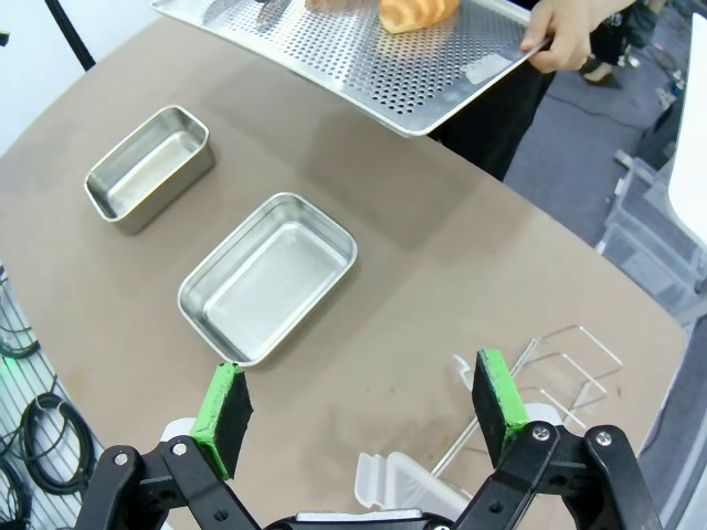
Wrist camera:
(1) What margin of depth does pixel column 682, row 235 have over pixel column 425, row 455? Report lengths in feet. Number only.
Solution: 3.3
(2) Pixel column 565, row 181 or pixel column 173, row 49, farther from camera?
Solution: pixel column 565, row 181
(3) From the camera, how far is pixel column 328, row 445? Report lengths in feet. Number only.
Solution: 1.3
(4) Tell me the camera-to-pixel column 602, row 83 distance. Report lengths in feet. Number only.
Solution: 6.0
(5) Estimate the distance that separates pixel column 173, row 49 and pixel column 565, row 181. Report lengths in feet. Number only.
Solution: 5.1
